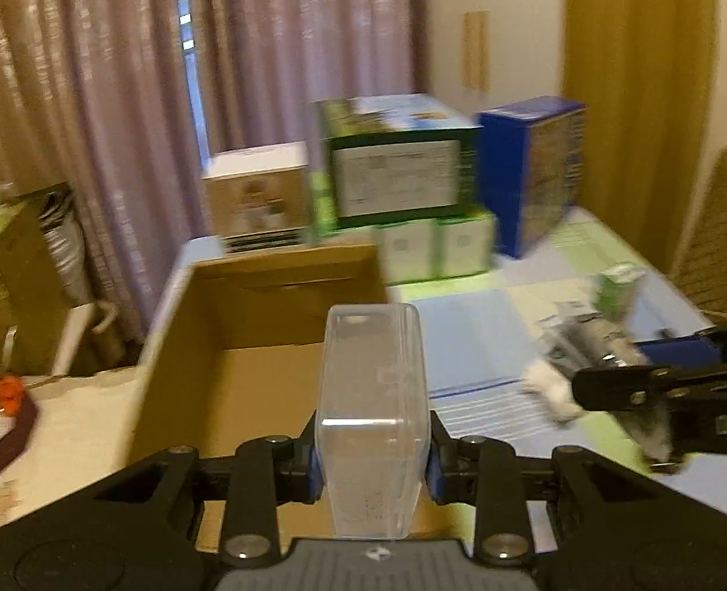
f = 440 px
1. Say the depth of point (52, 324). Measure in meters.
Point (52, 324) sits about 1.066 m away.
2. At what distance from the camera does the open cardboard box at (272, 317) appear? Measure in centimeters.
Estimated at 52.0 cm.
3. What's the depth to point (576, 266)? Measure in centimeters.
Looks like 66.1 cm.
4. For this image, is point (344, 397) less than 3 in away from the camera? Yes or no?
No.
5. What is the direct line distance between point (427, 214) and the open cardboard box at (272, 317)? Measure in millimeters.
Around 251 mm, point to point.
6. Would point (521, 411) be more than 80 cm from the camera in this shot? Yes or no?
No.
